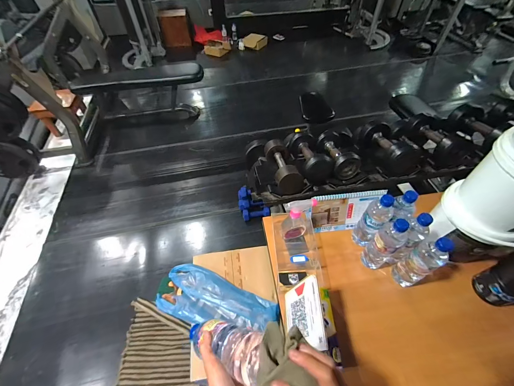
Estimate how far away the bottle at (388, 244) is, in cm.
68.1
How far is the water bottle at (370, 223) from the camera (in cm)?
72.3
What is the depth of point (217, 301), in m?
0.685
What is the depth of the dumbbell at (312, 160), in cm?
93.9
